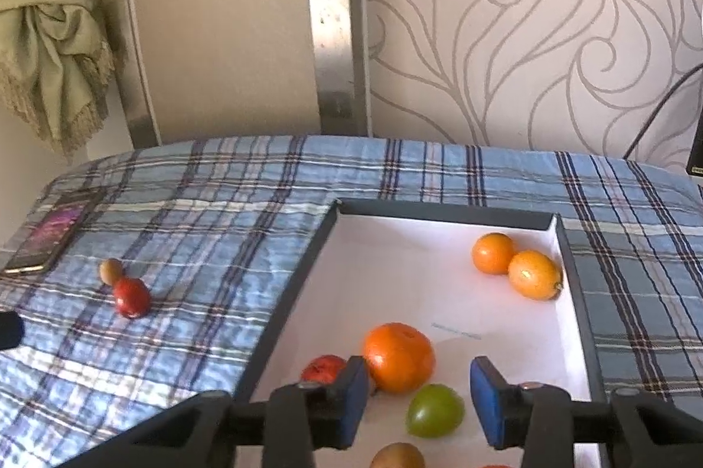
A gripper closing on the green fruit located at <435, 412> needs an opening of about 1.1 in.
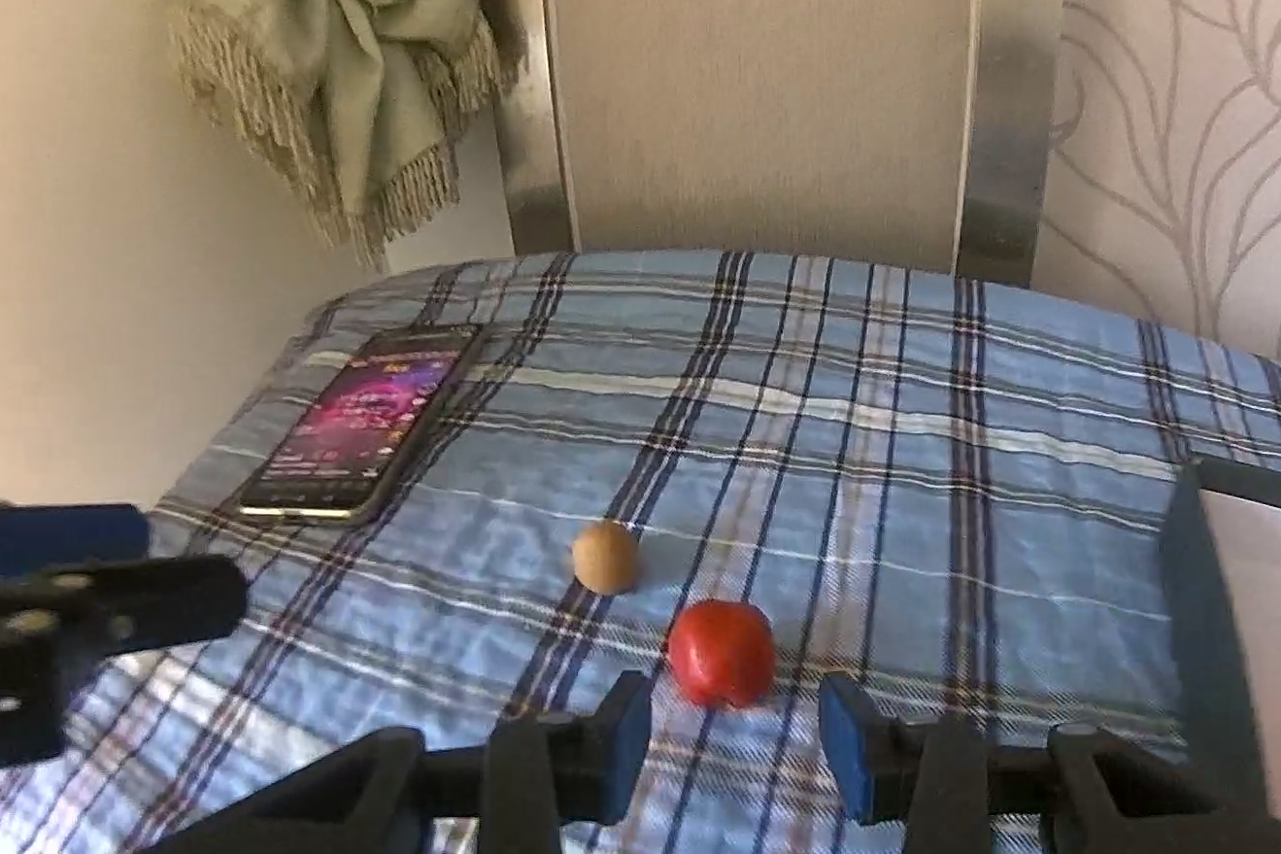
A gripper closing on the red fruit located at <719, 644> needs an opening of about 1.1 in.
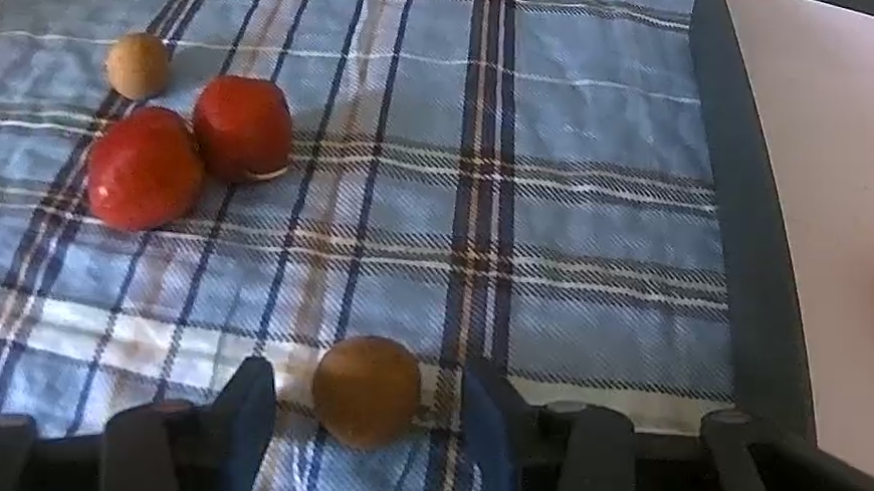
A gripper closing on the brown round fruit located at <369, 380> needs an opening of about 0.9 in.
